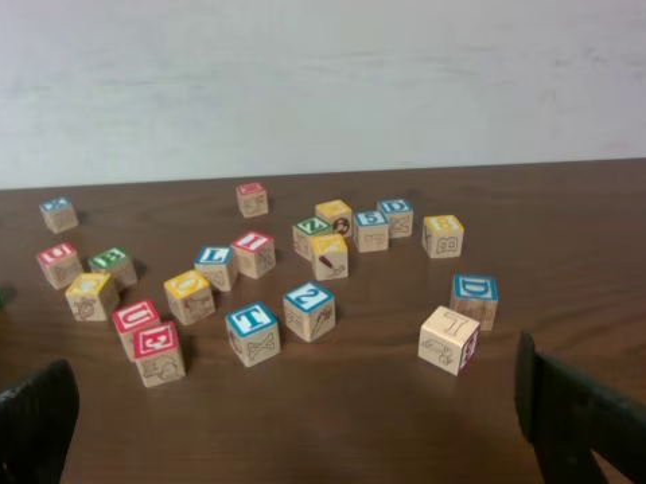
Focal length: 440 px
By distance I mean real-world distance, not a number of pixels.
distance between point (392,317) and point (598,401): 29 centimeters.
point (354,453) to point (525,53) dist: 51 centimeters.
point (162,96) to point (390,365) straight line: 45 centimeters.
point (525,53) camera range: 55 centimeters.
